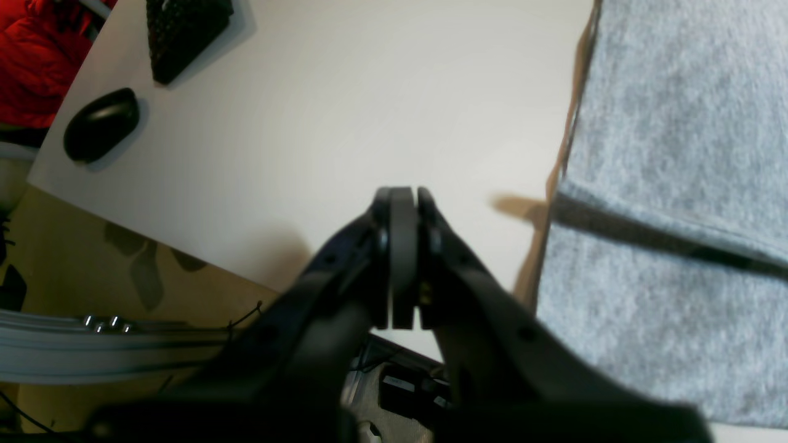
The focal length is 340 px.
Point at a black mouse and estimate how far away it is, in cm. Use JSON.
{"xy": [101, 122], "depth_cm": 40.8}
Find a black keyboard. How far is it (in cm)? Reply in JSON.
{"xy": [184, 31], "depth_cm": 37.6}
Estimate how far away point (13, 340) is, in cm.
36.7
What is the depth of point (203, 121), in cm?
36.5
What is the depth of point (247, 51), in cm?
36.6
